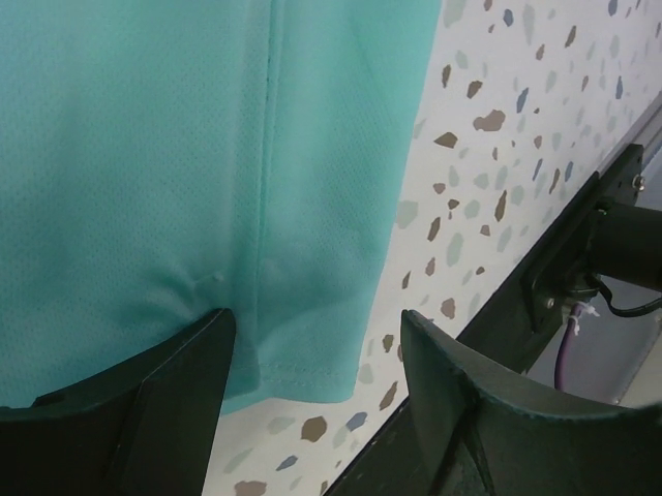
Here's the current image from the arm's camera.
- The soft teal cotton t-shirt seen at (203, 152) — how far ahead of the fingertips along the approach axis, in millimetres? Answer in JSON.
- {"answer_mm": 27}
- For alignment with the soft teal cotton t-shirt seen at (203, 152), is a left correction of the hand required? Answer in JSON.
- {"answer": true}
